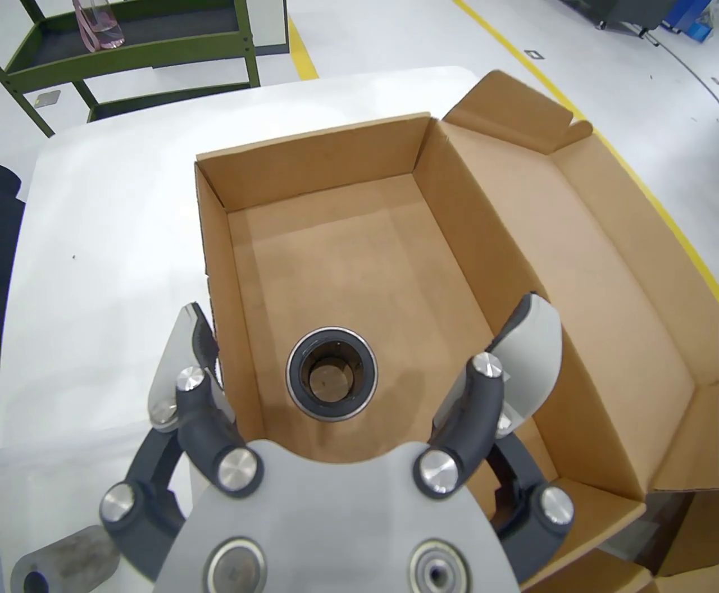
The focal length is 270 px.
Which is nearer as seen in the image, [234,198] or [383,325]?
[383,325]

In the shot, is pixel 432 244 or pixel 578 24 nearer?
pixel 432 244

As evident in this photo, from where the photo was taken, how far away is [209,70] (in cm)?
133.2

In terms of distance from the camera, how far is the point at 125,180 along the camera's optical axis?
0.928 ft

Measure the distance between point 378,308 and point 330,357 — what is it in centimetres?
6.6

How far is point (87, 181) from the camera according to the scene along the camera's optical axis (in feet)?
0.926

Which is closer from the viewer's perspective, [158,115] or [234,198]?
[234,198]

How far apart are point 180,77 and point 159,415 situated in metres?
1.827

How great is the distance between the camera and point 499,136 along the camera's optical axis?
269 millimetres

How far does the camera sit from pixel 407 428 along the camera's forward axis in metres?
0.198

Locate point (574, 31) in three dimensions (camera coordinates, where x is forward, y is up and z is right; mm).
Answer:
(1736, 1891, 1685)

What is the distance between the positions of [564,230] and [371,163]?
0.189 m

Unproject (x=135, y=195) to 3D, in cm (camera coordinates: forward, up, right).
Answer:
(27.6, 9.5, -22.6)

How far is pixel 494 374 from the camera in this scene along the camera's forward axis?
80mm

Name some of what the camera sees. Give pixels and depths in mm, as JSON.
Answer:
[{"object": "steel sleeve", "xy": [331, 373], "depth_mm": 211}]

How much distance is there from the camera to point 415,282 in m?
0.243

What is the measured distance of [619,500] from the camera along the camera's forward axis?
13.7 centimetres

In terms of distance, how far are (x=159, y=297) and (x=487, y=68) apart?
1959mm
